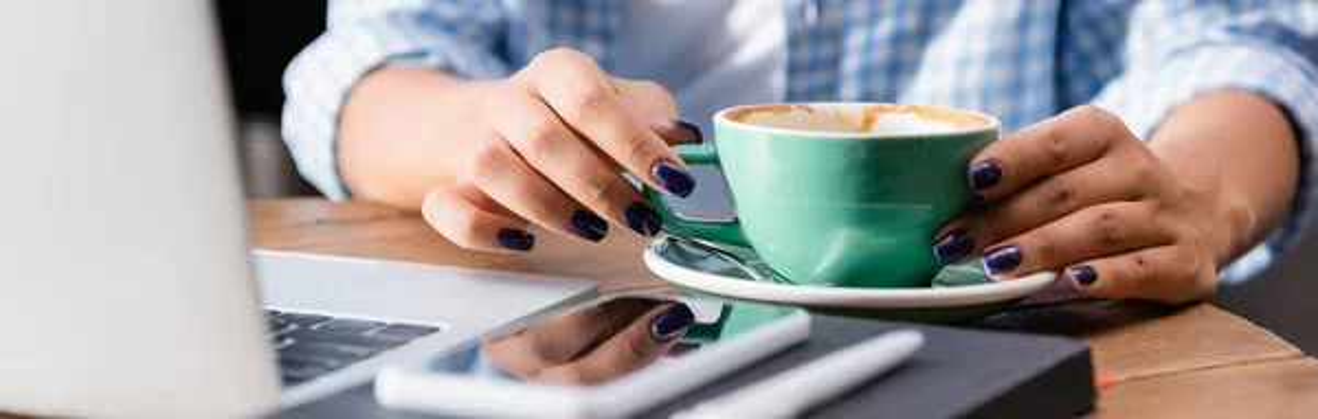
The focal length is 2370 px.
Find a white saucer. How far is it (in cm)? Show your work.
Position in the image: (851, 299)
Endpoints: (649, 264), (1053, 281)
Apparent size = √((1053 − 649)² + (281 − 264)²) = 404 px
Real size ≈ 15.4 cm
Distance from the camera = focal length × real size ÷ apparent size = 2370 × 15.4 ÷ 404 = 90.3 cm
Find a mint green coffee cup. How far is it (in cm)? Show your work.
Position in the image: (840, 187)
Endpoints: (651, 196), (963, 178)
Apparent size = √((963 − 651)² + (196 − 178)²) = 313 px
Real size ≈ 11.9 cm
Distance from the camera = focal length × real size ÷ apparent size = 2370 × 11.9 ÷ 313 = 90.1 cm
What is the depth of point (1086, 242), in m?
0.953
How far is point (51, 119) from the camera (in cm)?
69.0
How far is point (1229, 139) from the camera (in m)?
1.161
